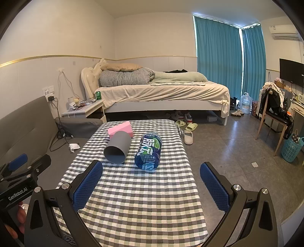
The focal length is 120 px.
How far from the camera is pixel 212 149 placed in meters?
1.139

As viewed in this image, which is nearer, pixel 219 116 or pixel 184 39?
pixel 219 116

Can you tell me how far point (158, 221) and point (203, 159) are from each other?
3.209 ft

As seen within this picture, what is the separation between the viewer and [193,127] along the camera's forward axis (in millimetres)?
1522

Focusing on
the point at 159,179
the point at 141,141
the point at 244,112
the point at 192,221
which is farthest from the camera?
the point at 244,112

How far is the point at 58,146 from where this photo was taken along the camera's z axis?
75.8 centimetres

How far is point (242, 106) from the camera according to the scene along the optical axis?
2078 mm

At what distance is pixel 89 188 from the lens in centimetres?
7.6

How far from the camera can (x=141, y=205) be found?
219 mm

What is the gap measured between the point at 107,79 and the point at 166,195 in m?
1.806

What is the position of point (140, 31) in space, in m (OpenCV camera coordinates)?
(-0.298, -2.467, 2.227)

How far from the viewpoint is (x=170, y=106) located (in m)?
1.523

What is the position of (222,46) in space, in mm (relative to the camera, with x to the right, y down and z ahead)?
(1981, -2258, 2220)

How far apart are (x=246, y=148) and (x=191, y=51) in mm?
2586

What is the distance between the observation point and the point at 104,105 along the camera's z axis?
4.983ft

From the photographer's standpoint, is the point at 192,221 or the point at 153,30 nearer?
the point at 192,221

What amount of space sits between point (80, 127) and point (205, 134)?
1.427 meters
